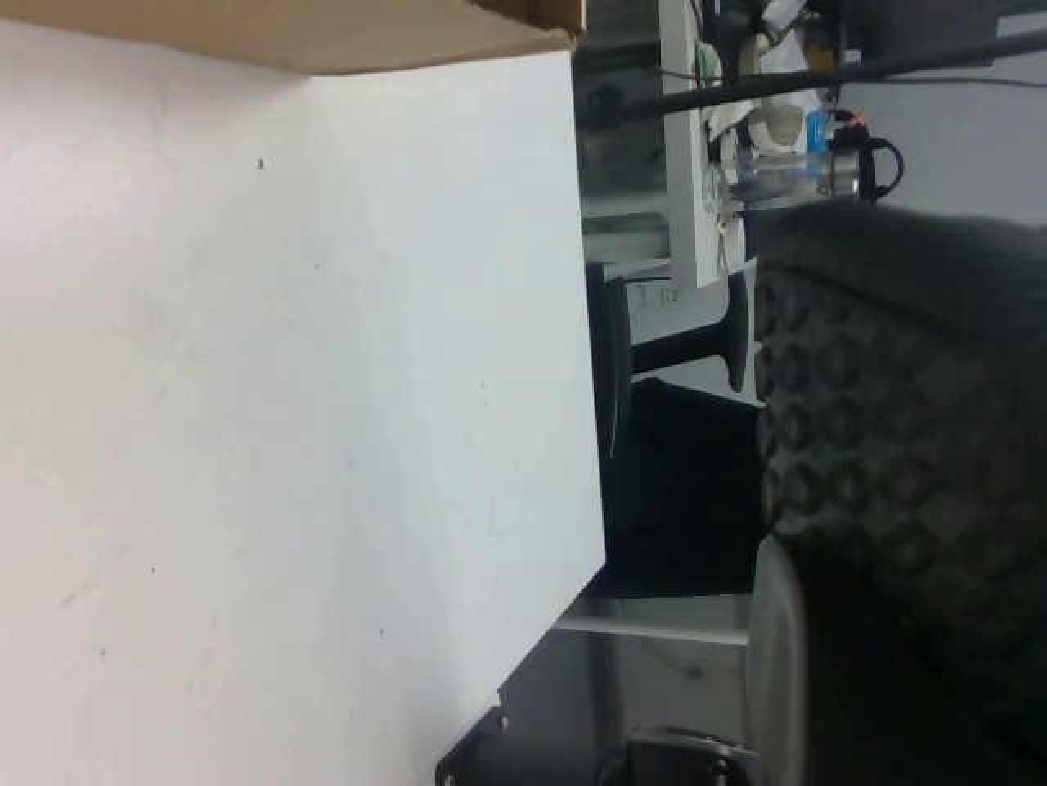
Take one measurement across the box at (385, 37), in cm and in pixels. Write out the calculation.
Real span: about 17.2 cm
Edges: (107, 37), (576, 37)
Span in pixels = 576 - 107 = 469 px
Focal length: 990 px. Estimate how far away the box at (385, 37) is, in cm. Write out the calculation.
Distance = focal length * real span / span in pixels = 990 * 17.2 / 469 = 36.3 cm
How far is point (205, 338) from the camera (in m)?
0.379
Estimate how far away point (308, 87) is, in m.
0.446
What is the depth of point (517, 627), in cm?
66.3
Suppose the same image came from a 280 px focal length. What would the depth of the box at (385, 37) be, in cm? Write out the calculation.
Distance = focal length * real span / span in pixels = 280 * 17.2 / 469 = 10.3 cm
